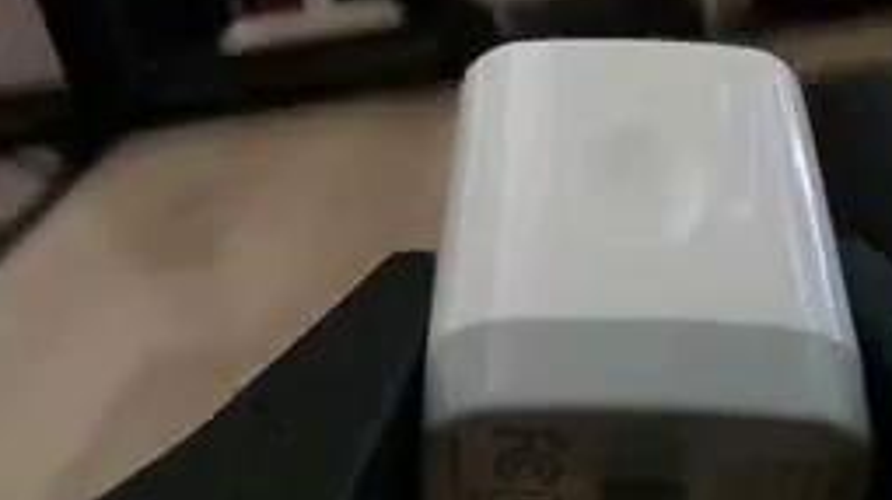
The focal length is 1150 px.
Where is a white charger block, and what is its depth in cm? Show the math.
Position in the image: (624, 309)
Endpoints: (425, 382), (862, 382)
Size in the image = 862 − 425 = 437 px
Physical size ≈ 3.0 cm
Depth = focal length × physical size ÷ size in the image = 1150 × 3.0 ÷ 437 = 7.9 cm
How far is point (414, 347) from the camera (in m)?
0.08
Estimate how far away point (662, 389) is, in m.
0.08
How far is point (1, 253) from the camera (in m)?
0.56
